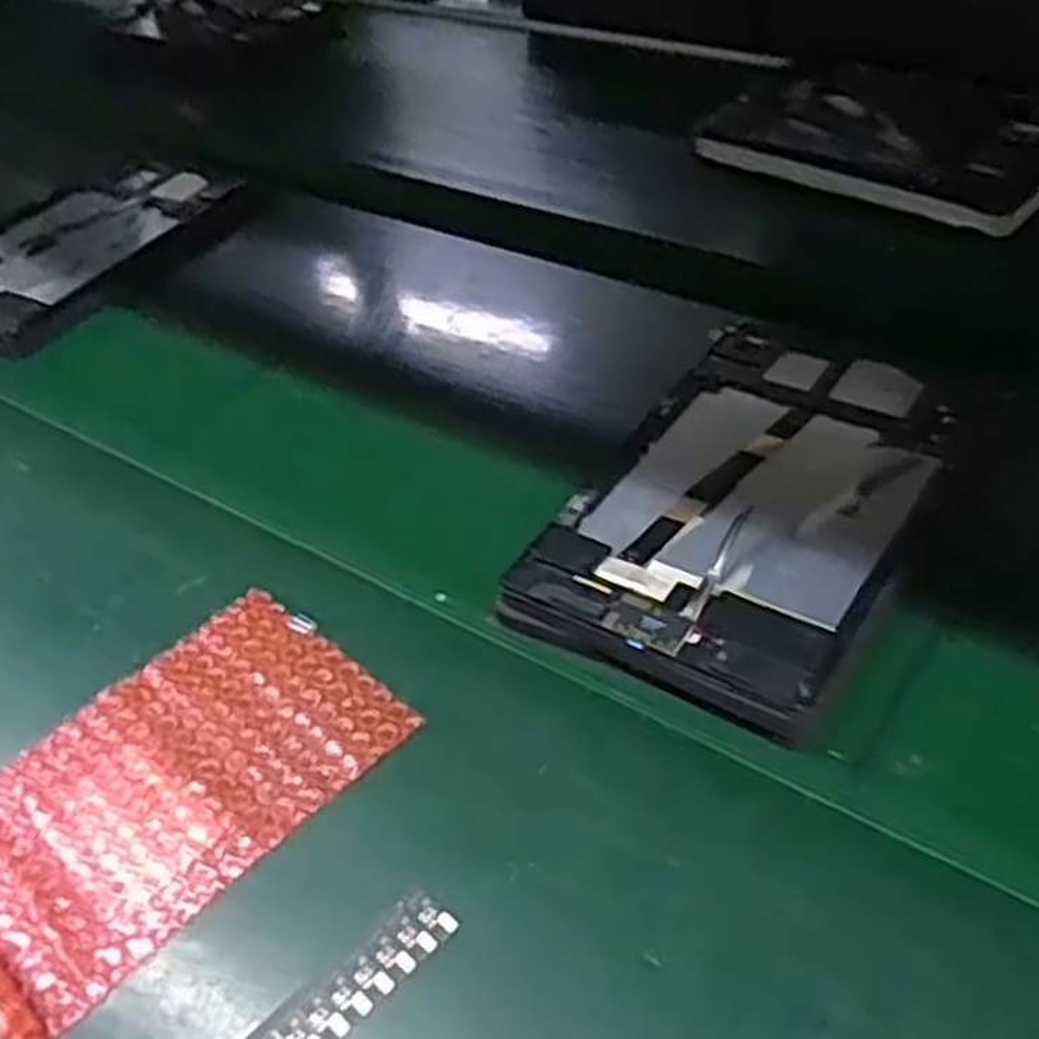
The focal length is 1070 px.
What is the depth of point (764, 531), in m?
0.504
